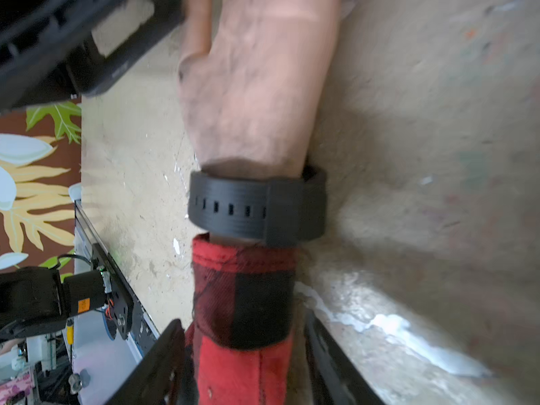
### How far is the black watch at (257, 206) from my fingertips? (Unit: inches)
~2.0 inches

### Measure how far the sleeve at (243, 280) is from the gripper's fingertips. (Unit: inches)
~0.8 inches

